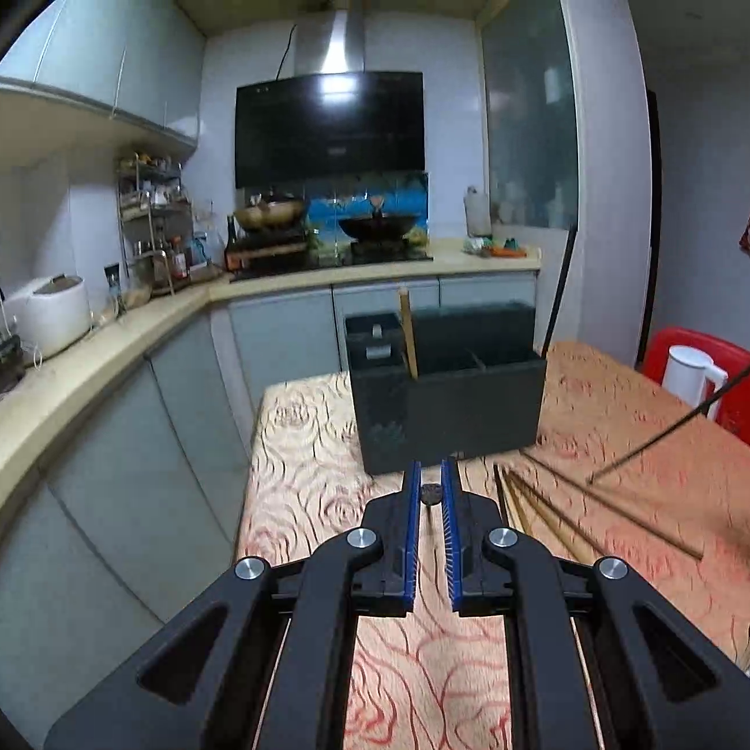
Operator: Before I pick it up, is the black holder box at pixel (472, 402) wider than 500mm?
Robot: No.
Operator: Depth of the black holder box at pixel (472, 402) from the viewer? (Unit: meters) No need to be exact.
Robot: 0.36m.
